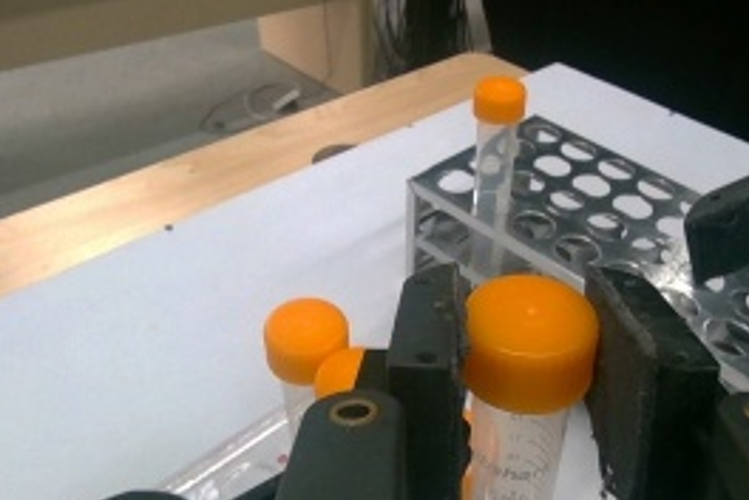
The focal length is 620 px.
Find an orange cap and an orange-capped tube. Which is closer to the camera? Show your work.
Orange cap: pixel (307, 322), depth: about 15.3 cm
Orange-capped tube: pixel (531, 319), depth: about 8.9 cm
Compare the depths: 8.9 < 15.3
Answer: orange-capped tube
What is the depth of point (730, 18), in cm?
104.2
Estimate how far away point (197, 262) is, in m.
0.346
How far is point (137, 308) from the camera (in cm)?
31.7
